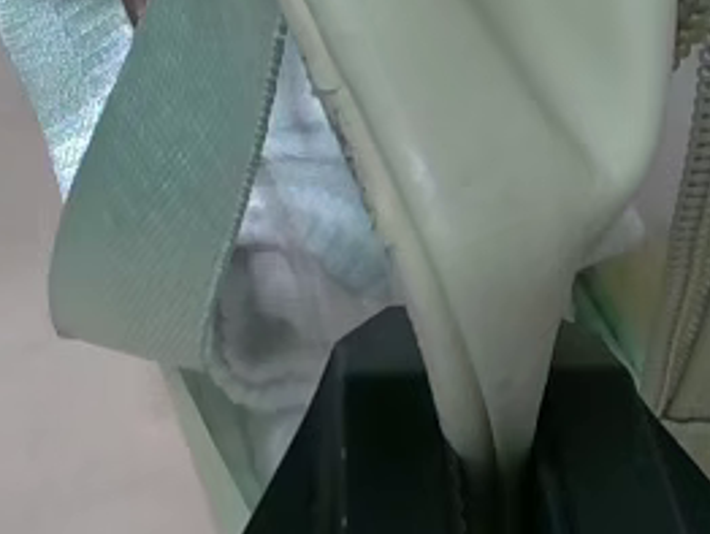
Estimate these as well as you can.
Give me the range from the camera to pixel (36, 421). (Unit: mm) 213
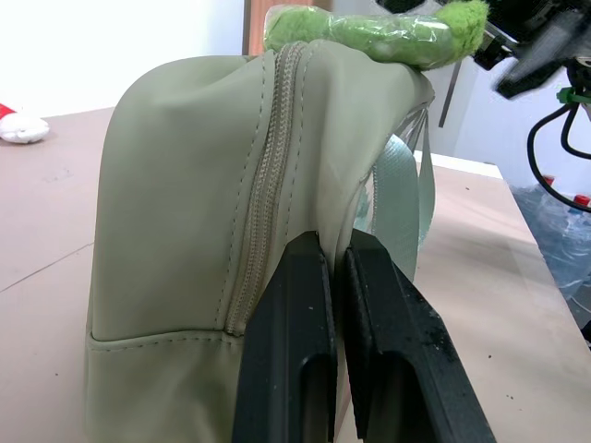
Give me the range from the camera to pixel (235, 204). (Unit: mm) 102
